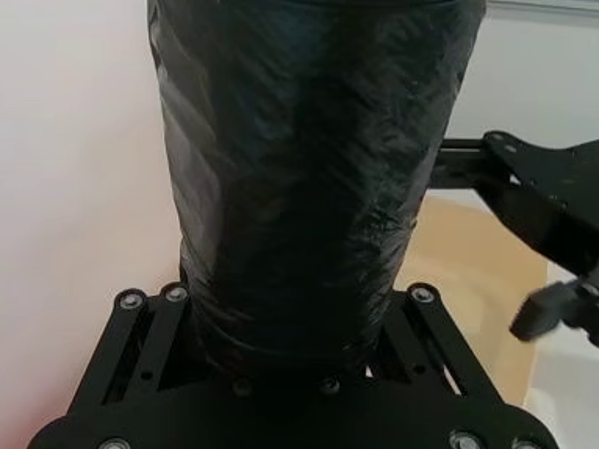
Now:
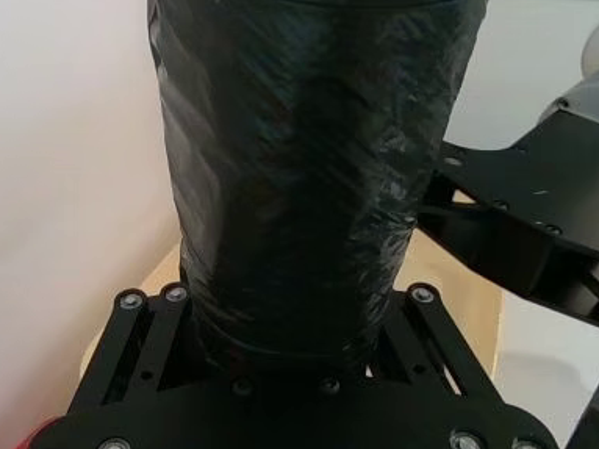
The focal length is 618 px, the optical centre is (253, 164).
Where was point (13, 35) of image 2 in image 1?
[89, 43]
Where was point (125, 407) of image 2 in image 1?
on the gripper
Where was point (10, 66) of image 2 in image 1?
[85, 71]
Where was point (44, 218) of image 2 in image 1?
[105, 214]
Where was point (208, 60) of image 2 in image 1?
on the gripper
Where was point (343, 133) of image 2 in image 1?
on the gripper
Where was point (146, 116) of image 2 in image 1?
hidden
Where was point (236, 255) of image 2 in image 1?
on the gripper
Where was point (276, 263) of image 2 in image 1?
on the gripper
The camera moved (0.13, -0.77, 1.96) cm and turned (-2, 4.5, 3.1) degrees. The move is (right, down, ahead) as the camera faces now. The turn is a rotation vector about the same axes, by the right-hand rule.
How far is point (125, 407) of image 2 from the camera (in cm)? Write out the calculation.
Same point in image 1: it moves with the camera, so can't triangulate
Estimated depth ≈ 11.1 cm
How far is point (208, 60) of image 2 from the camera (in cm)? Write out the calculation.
Same point in image 1: it moves with the camera, so can't triangulate
Estimated depth ≈ 8.4 cm
